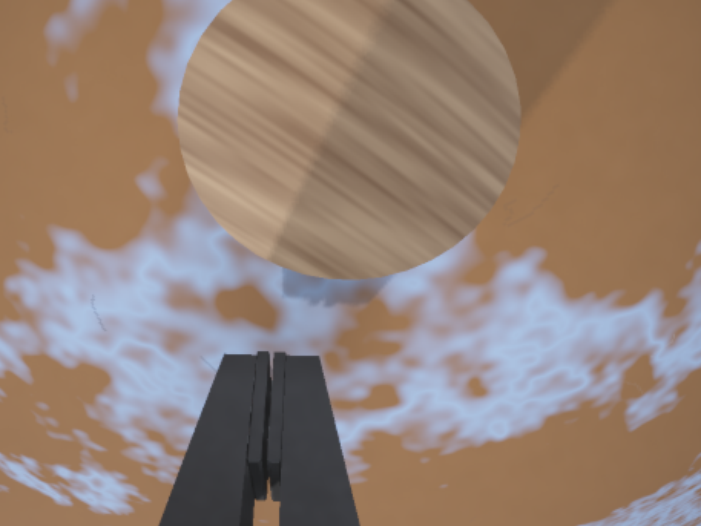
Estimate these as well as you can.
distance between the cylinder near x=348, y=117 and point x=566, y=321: 79 mm.
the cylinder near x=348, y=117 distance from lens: 48 mm.
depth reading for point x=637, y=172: 79 mm.
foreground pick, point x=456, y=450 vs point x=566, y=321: Point x=566, y=321.
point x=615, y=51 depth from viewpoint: 66 mm.
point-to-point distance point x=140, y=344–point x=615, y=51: 119 mm.
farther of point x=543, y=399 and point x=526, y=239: Point x=543, y=399.
